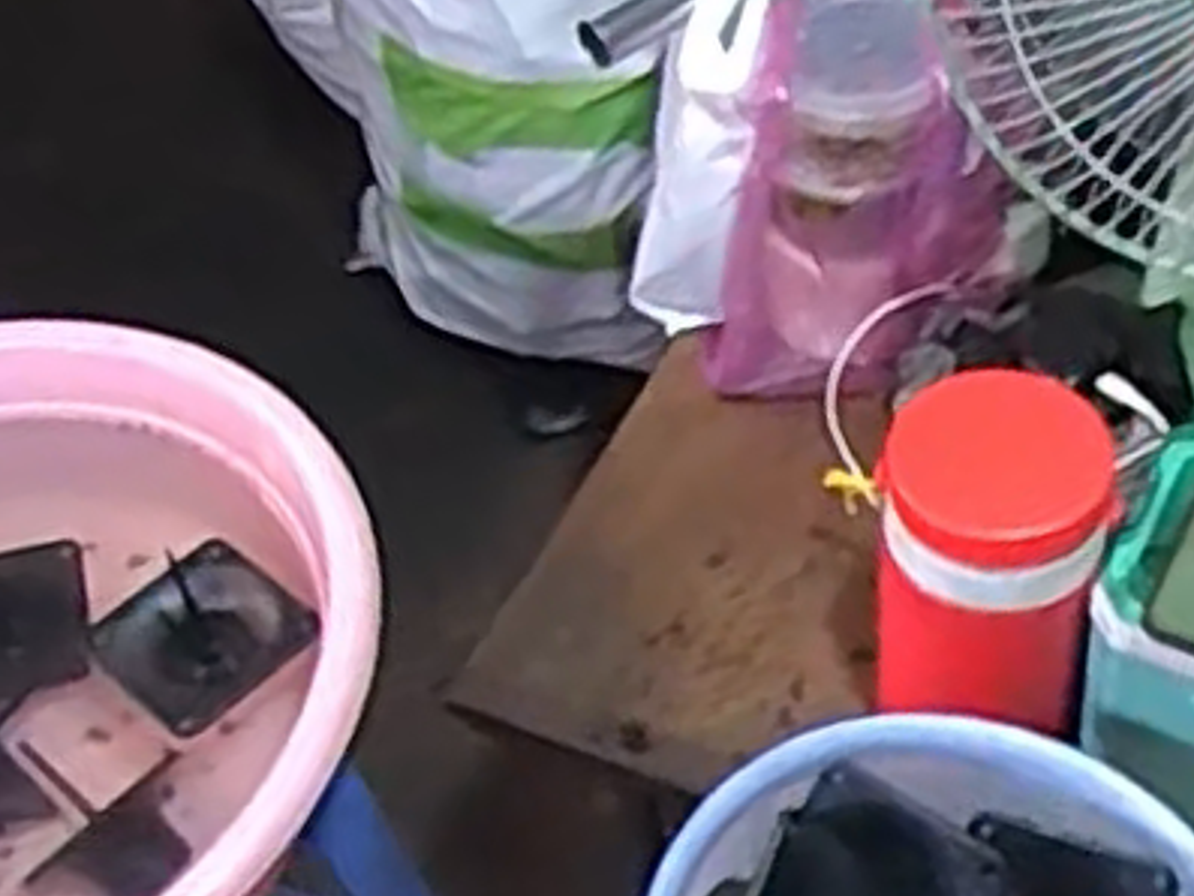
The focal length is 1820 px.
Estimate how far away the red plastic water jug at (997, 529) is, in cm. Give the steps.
Endpoints: (997, 368), (997, 721)
Physical size: about 17.2 cm
Size in pixels = 721 - 368 = 353 px
Depth = focal length * physical size / size in pixels = 1820 * 17.2 / 353 = 88.7 cm
